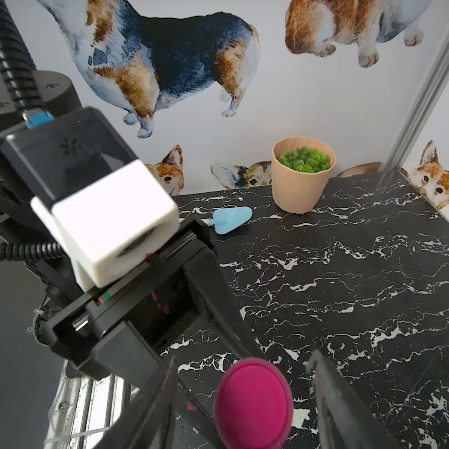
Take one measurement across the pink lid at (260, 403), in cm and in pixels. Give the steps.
Physical span ≈ 3.2 cm
Opposite edges: (214, 403), (292, 403)
Span in pixels = 292 - 214 = 78 px
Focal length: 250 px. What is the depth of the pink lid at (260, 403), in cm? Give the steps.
Distance = focal length * physical span / span in pixels = 250 * 3.2 / 78 = 10.3 cm
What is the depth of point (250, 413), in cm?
10.1
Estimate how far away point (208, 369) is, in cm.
37.5
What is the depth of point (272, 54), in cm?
50.0
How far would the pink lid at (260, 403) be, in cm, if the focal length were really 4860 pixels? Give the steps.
Distance = focal length * physical span / span in pixels = 4860 * 3.2 / 78 = 199.4 cm
